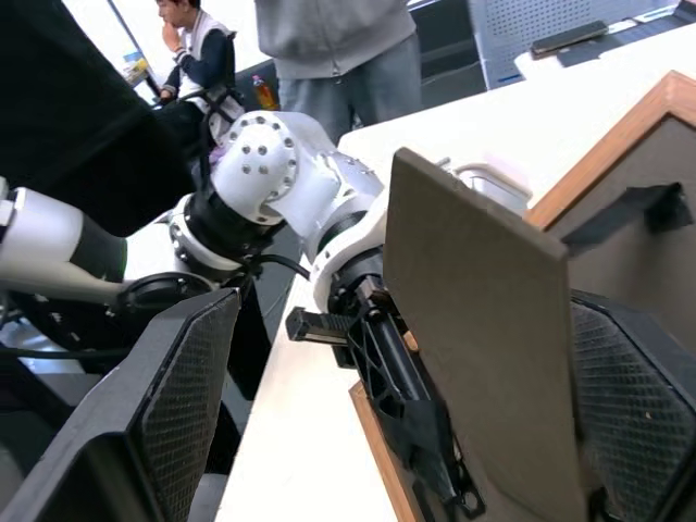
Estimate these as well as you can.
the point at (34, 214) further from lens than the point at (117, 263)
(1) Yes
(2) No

2

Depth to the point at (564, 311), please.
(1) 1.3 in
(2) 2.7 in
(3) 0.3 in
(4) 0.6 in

2

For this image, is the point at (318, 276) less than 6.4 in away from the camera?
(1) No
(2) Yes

1

